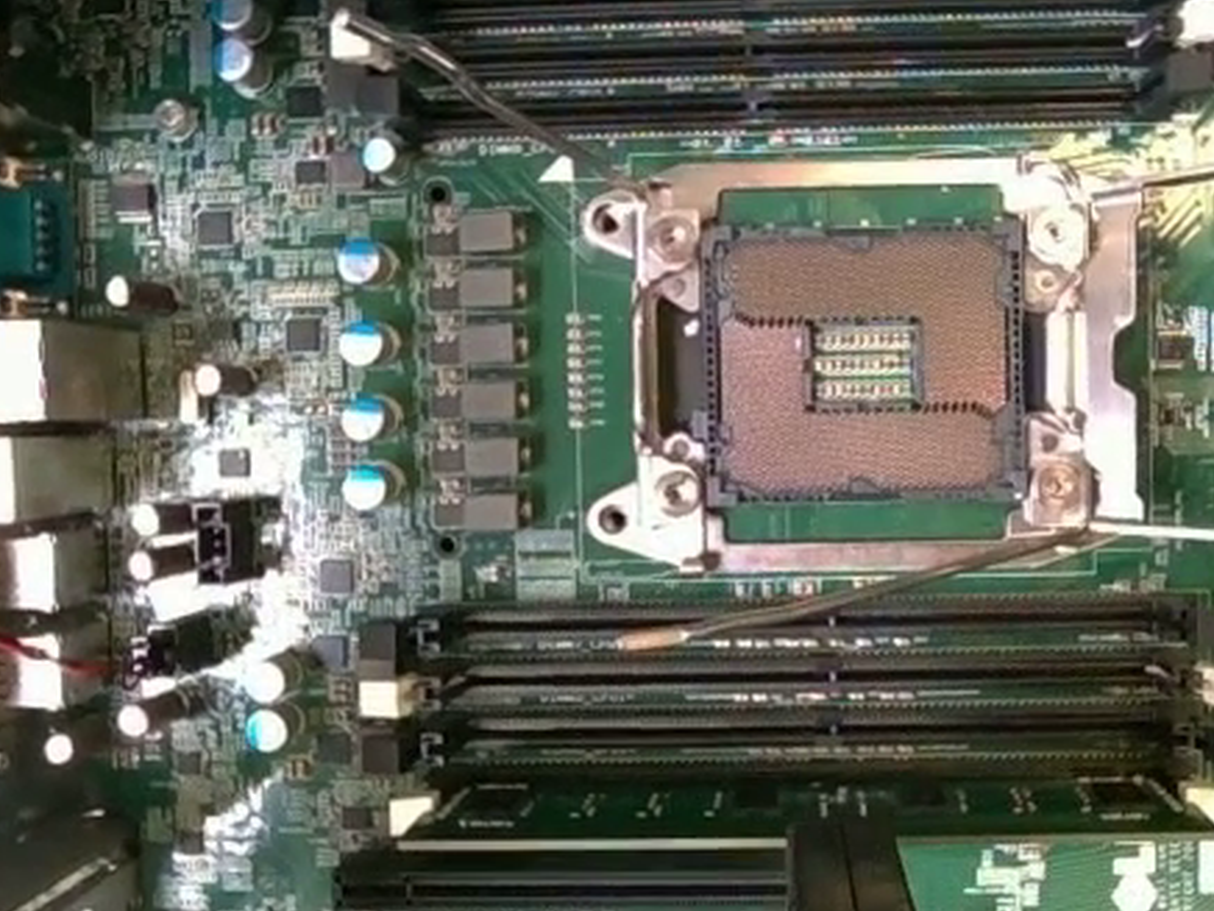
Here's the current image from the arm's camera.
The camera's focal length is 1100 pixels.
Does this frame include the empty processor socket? yes
